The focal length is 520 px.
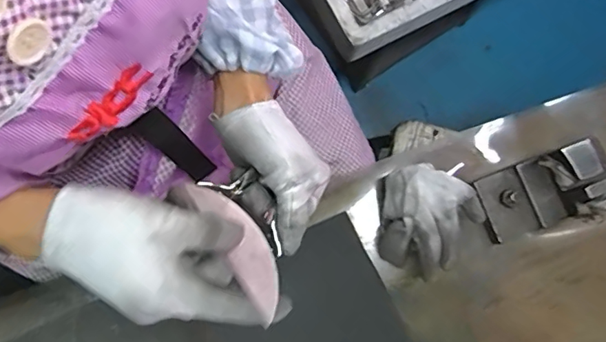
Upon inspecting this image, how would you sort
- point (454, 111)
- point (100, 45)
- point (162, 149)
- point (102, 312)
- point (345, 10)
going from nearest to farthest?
point (100, 45), point (162, 149), point (102, 312), point (345, 10), point (454, 111)

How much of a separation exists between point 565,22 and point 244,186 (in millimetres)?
1255

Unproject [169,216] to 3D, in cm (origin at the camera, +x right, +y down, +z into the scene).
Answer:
(-7.5, 2.5, 29.2)

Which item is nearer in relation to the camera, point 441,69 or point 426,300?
point 426,300

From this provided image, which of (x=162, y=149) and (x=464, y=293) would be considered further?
(x=464, y=293)

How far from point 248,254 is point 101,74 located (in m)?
0.141

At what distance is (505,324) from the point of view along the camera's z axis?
0.499 meters

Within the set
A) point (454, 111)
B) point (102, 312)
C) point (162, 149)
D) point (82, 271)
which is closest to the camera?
point (82, 271)

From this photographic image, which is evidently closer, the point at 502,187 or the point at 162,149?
the point at 162,149

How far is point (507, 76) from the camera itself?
4.369ft

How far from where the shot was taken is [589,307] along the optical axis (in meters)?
0.512

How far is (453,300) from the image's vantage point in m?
0.496

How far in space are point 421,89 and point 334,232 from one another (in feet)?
3.123

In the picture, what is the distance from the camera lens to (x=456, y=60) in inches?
54.19

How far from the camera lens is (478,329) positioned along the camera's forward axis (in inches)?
19.48

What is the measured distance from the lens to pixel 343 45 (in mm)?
782

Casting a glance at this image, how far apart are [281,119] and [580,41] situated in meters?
1.216

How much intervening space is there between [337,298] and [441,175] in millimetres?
149

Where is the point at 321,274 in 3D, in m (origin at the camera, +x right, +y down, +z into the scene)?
(0.018, 0.096, 0.492)

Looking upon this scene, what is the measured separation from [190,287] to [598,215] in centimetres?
34.6

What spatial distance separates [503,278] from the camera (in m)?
0.503

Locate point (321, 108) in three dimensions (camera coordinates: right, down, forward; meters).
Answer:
(0.022, -0.074, 0.612)

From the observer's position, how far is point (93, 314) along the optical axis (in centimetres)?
48.2
